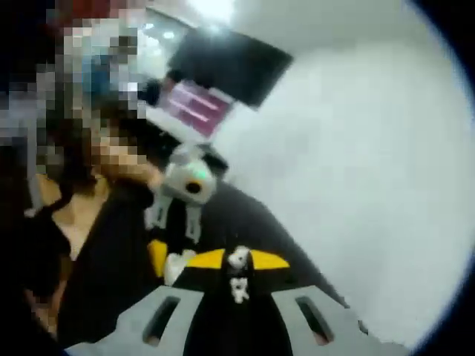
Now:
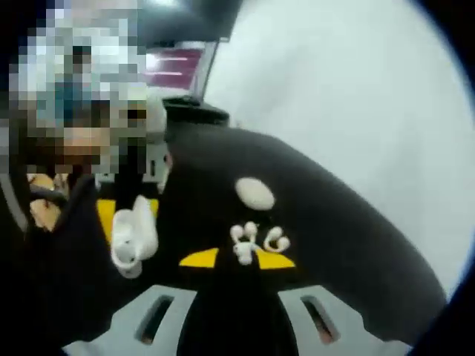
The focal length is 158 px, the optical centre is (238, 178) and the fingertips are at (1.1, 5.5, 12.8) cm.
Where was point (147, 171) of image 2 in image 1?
[188, 229]
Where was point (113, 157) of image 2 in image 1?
[165, 208]
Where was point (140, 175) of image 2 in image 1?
[184, 230]
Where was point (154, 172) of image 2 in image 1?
[193, 230]
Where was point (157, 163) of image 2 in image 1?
[196, 224]
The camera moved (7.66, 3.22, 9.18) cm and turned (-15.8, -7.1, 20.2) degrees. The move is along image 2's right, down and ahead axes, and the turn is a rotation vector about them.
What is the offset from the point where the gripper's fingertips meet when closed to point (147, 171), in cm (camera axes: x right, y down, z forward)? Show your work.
In image 1: (188, 229)
Lens distortion: too large to triangulate
Depth ≈ 14.9 cm
Right of the camera ≈ -9.8 cm
Down from the camera ≈ -0.7 cm
Offset = (right, down, depth) − fingertips = (-9.8, -0.7, 14.9) − (1.1, 5.5, 12.8) = (-10.9, -6.2, 2.1) cm
If I closed now, would that point be between the fingertips? no
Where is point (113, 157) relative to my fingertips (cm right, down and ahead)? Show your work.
In image 1: (165, 208)
Lens distortion: too large to triangulate
Depth ≈ 13.5 cm
Right of the camera ≈ -14.0 cm
Down from the camera ≈ -2.3 cm
Offset = (right, down, depth) − fingertips = (-14.0, -2.3, 13.5) − (1.1, 5.5, 12.8) = (-15.1, -7.8, 0.7) cm
If I closed now, would that point be between the fingertips? no
